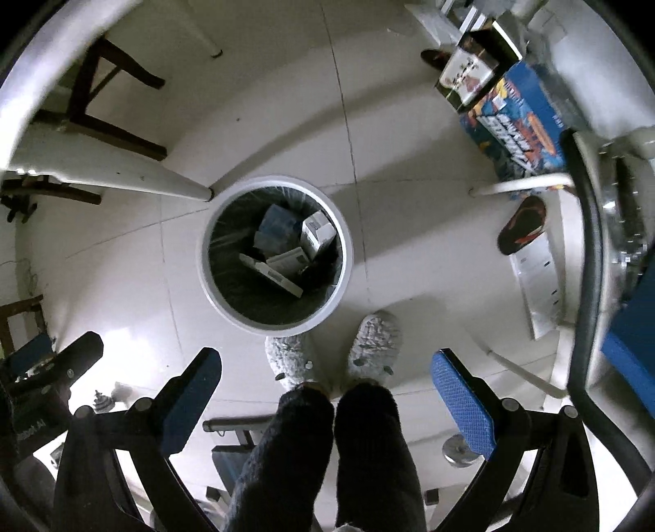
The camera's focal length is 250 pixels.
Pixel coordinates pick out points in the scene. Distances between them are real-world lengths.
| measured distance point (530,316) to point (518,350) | 12.1 cm |
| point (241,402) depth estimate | 72.2 cm |
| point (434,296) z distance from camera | 64.7 cm |
